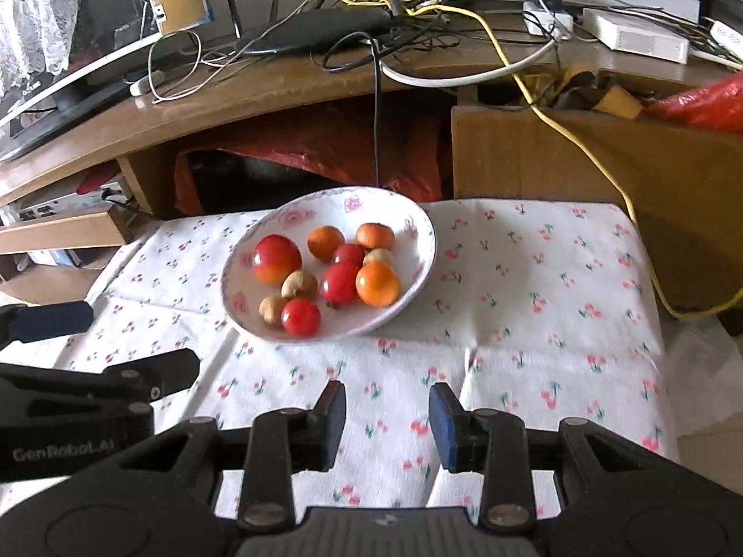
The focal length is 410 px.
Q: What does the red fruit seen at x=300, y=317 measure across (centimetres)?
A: 2.8 cm
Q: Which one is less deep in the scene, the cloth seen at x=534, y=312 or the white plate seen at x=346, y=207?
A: The cloth is closer to the camera.
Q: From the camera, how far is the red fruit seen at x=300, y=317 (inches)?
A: Close to 11.1 in.
